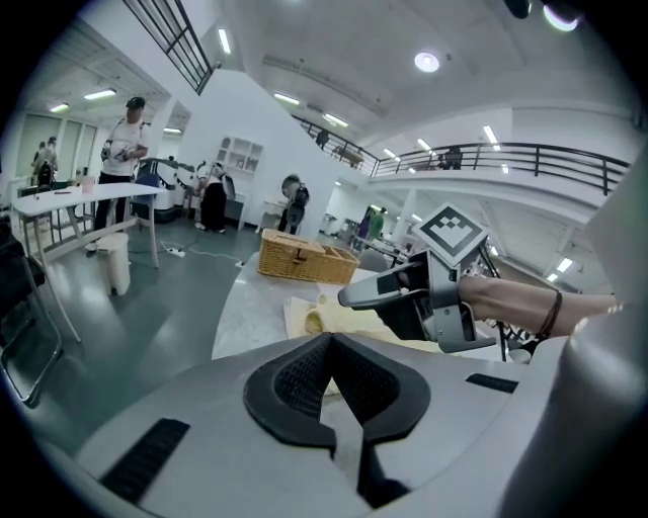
Determine the distance from the spot at pixel (286, 150) to the spot at pixel (292, 118).
[a] 81 cm [b] 44 cm
Answer: a
How distant is the spot at pixel (222, 329) from the spot at pixel (266, 162)?
[a] 384 cm [b] 36 cm [c] 175 cm [d] 80 cm
Answer: a
The spot at pixel (327, 166) and the spot at pixel (274, 328): which one is nearer to the camera?
[a] the spot at pixel (274, 328) [b] the spot at pixel (327, 166)
Answer: a
What distance separates the spot at pixel (286, 150) from the camera?
[a] 308 cm [b] 572 cm
Answer: a
